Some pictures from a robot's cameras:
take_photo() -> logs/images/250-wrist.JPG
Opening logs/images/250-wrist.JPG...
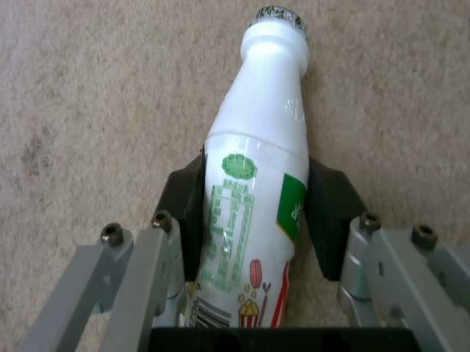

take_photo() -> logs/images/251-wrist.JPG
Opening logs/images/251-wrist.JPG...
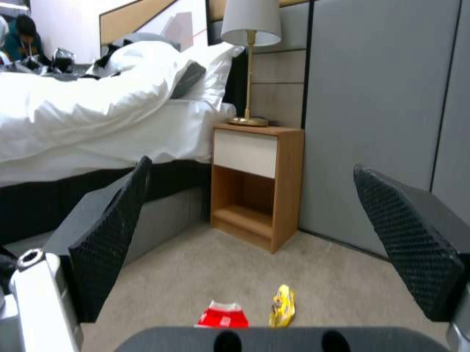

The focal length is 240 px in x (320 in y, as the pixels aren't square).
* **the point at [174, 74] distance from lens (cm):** 98.9
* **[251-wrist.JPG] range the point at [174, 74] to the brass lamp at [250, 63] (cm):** 38.8
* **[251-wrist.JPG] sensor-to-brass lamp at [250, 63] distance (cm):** 117.9
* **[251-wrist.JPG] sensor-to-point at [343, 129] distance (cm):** 111.4
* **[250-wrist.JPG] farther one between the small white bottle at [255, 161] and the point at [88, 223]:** point at [88, 223]
